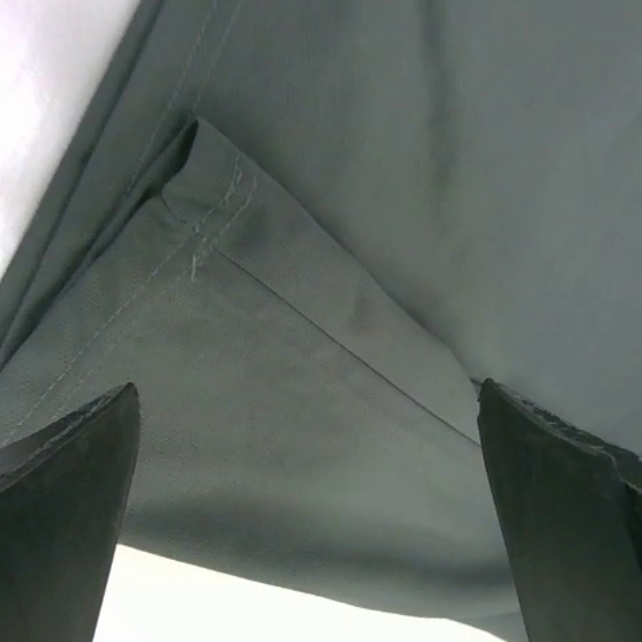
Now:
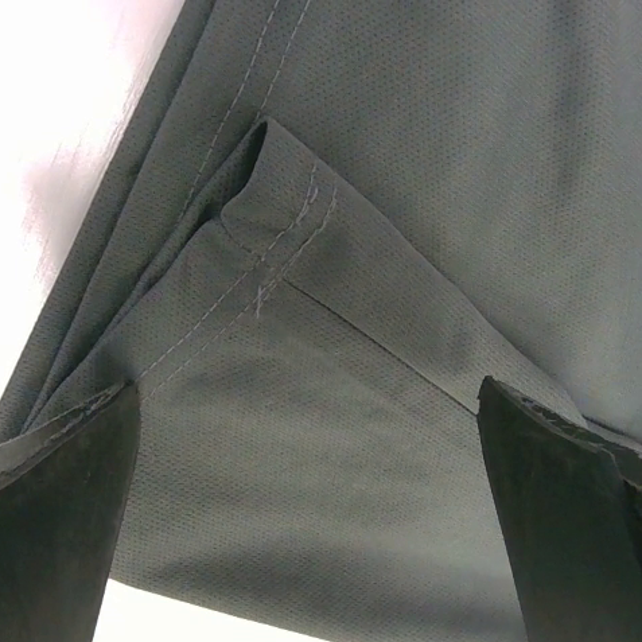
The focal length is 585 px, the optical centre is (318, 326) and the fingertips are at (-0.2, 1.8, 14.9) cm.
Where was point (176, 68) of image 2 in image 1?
[121, 76]
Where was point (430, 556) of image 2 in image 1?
[346, 505]
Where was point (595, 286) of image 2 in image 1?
[472, 265]
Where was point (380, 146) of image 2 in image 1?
[290, 144]
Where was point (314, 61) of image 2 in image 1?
[234, 75]
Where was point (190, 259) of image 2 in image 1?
[134, 230]
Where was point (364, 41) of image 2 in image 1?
[274, 61]
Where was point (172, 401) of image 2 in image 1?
[120, 361]
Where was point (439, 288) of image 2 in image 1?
[342, 260]
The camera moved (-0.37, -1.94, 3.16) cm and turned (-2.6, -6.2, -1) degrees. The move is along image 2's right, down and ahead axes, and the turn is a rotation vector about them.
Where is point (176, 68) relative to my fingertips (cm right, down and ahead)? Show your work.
In image 1: (121, 76)
Lens distortion: small
Without the rotation = (121, 76) rotated by (2.6, 6.2, 1) degrees = (191, 49)
Parallax in y = 49 - 68 = -19 px
Pixels from centre = 49 - 326 = -277 px
Depth = (focal length * move down - pixels from centre * move ahead) / parallax = (585 * (-1.94) - (-277) * 3.16) / (-19) = (-1134.9 - (-875.32)) / (-19) = -259.58 / (-19) = 13.7 cm
Right of the camera = (x - centre x) * depth / focal length = (176 - 318) * 13.7 / 585 = -3.3 cm
Down from the camera = (y - centre y) * depth / focal length = (68 - 326) * 13.7 / 585 = -6.0 cm
Offset = (right, down, depth) - fingertips = (-3.3, -6.0, 13.7) - (-0.2, 1.8, 14.9) = (-3.1, -7.8, -1.2) cm
Would closing now pinch that exact spot? no
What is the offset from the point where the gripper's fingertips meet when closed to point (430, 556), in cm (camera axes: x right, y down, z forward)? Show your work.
In image 1: (346, 505)
Lens distortion: small
Without the rotation = (346, 505) rotated by (2.6, 6.2, 1) degrees = (406, 479)
Parallax in y = 479 - 556 = -77 px
Pixels from centre = 479 - 326 = 153 px
Depth = (focal length * move down - pixels from centre * move ahead) / parallax = (585 * (-1.94) - 153 * 3.16) / (-77) = (-1134.9 - 483.48) / (-77) = -1618.38 / (-77) = 21.0 cm
Right of the camera = (x - centre x) * depth / focal length = (430 - 318) * 21.0 / 585 = 4.0 cm
Down from the camera = (y - centre y) * depth / focal length = (556 - 326) * 21.0 / 585 = 8.3 cm
Offset = (right, down, depth) - fingertips = (4.0, 8.3, 21.0) - (-0.2, 1.8, 14.9) = (4.2, 6.5, 6.1) cm
Would closing now pinch that exact spot? no
